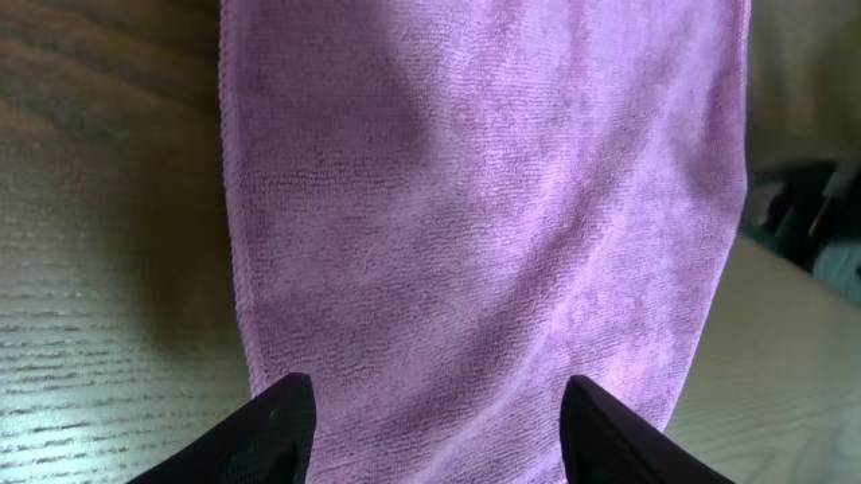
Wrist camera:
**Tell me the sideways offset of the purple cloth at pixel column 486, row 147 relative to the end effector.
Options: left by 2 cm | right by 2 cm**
right by 2 cm

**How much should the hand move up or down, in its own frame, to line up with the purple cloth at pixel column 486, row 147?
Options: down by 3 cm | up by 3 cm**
up by 3 cm

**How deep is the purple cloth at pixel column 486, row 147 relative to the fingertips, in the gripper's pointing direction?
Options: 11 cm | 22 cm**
11 cm

